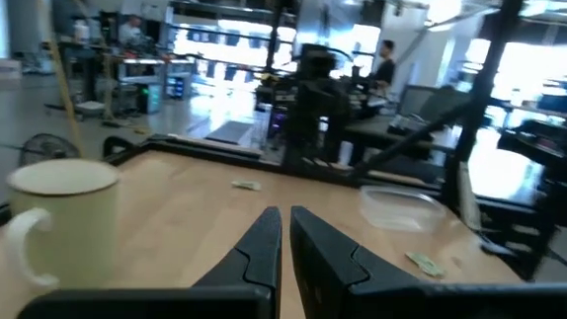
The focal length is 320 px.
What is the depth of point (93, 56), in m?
4.74
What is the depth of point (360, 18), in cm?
451.0
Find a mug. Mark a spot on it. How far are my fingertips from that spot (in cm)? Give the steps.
Where the fingertips would meet: pixel (283, 216), depth ~ 11.0 cm
Mug: pixel (63, 199), depth ~ 28.7 cm
Ahead = object depth - fingertip depth = 28.7 - 11.0 = 17.7 cm
Right of the fingertips ~ -18.2 cm
Down from the fingertips ~ 1.6 cm
Total distance = sqrt(ahead**2 + right**2 + down**2) = sqrt(17.7**2 + (-18.2)**2 + 1.6**2) = 25.4 cm
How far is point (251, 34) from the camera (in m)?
5.14
